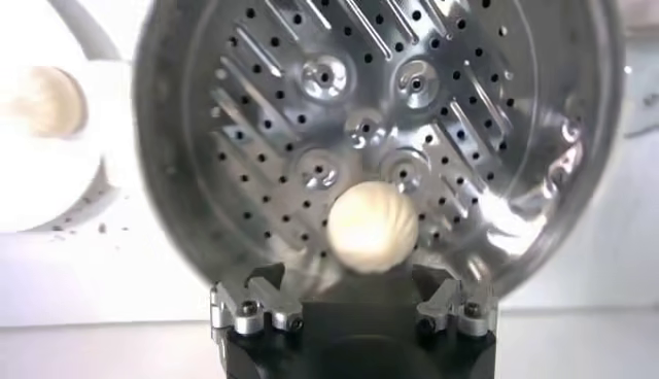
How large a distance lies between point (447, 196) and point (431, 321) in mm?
170

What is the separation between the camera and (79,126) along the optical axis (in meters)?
0.383

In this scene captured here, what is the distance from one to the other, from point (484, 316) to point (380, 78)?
183mm

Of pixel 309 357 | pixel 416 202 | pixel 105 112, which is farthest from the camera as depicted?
pixel 416 202

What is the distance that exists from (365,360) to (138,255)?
434 mm

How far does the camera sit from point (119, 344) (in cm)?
45.0

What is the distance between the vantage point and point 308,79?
0.256 meters

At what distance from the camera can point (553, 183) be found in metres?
0.251

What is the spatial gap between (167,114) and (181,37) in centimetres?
5.0

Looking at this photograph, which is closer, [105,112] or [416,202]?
[105,112]

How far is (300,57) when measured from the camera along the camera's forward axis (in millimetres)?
250

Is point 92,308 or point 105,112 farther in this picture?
point 92,308

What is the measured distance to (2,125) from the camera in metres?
0.387

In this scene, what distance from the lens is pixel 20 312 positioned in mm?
475

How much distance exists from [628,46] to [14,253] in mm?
814

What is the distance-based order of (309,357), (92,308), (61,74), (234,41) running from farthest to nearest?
1. (92,308)
2. (61,74)
3. (234,41)
4. (309,357)

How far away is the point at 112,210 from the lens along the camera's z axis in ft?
1.423

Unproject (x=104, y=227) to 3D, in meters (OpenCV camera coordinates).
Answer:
(-0.302, 0.048, 0.441)

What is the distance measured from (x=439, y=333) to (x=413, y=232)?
0.127 meters

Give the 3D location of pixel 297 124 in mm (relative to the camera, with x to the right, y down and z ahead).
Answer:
(-29, -53, 268)

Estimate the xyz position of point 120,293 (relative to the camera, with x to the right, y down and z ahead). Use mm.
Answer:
(-303, 145, 477)

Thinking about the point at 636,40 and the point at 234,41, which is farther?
the point at 636,40

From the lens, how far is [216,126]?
26.3cm
